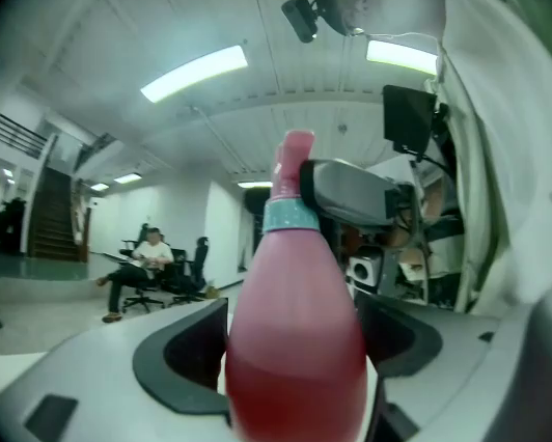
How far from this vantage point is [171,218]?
9.802ft

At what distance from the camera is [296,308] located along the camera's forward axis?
0.261 ft

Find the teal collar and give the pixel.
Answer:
[291,215]

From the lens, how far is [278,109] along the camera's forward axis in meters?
1.844

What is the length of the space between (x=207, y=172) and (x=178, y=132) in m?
1.030

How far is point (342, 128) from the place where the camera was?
205.2cm

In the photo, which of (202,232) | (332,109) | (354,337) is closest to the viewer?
(354,337)

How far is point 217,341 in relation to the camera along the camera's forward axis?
0.088m

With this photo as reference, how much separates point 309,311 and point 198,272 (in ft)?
8.067

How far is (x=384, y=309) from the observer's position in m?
0.071

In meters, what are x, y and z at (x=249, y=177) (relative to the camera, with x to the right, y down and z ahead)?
(-0.653, -1.053, 3.753)

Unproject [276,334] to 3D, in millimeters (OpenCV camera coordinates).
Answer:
(-1, 63, 75)

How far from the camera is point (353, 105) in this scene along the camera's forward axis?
5.302ft

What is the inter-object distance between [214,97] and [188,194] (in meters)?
1.997

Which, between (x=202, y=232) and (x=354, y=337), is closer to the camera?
(x=354, y=337)

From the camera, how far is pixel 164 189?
3.157 meters

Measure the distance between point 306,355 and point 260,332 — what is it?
0.028 metres

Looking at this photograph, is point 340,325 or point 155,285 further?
point 155,285
